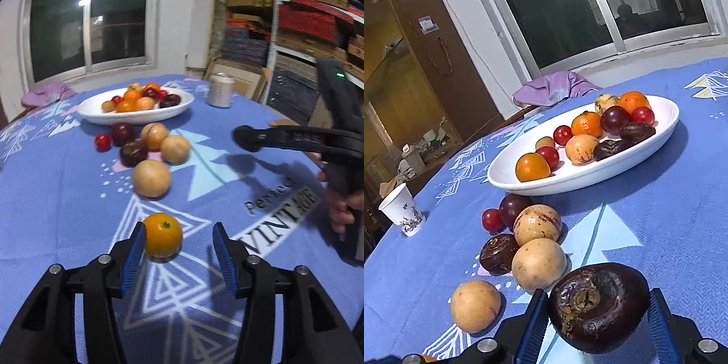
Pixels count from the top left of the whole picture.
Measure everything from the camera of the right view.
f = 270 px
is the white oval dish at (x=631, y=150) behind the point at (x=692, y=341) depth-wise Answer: Yes.
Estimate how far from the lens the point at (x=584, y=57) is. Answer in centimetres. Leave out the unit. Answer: 143.2
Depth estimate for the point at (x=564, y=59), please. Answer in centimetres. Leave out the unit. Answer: 150.2
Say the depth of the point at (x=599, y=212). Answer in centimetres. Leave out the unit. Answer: 24.5
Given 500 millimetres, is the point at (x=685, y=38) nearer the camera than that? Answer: No.
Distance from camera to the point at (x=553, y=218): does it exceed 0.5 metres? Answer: No.
